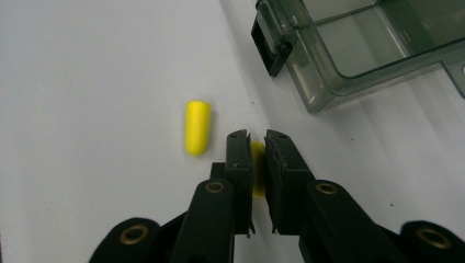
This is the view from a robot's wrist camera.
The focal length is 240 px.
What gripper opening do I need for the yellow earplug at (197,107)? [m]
0.010 m
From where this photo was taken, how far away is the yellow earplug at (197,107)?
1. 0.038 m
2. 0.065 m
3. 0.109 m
3
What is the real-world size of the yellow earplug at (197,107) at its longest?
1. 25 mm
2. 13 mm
1
